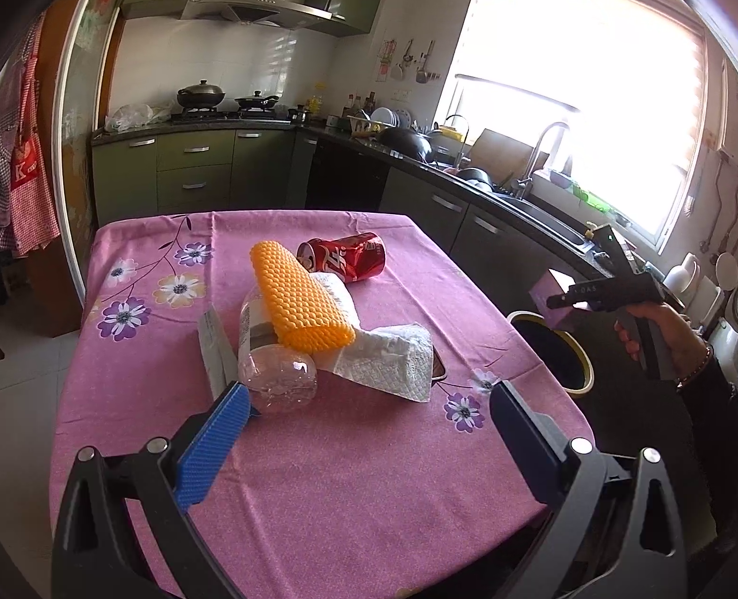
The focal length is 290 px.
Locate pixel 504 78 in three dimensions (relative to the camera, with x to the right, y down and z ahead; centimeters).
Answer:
(72.6, -119.4, 111.2)

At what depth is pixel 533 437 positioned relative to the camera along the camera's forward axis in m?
0.074

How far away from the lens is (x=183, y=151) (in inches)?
47.07

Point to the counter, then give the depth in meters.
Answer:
[324, 467], 0.194 meters

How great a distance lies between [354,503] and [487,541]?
0.379 feet

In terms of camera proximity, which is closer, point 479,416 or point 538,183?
point 479,416

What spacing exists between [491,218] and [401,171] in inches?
16.41

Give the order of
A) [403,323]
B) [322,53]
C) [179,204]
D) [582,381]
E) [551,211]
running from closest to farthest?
1. [403,323]
2. [582,381]
3. [551,211]
4. [179,204]
5. [322,53]

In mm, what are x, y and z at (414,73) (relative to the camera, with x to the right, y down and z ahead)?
(283, -1417, 1412)

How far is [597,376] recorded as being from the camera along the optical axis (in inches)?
25.42

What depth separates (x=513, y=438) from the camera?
0.085m

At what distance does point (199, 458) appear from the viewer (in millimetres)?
67

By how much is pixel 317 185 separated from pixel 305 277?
4.585 ft

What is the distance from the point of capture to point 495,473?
8.43 inches

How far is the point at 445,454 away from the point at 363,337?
0.128 meters

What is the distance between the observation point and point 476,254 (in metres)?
0.906

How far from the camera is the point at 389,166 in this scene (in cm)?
109.7

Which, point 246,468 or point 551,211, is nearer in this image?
point 246,468
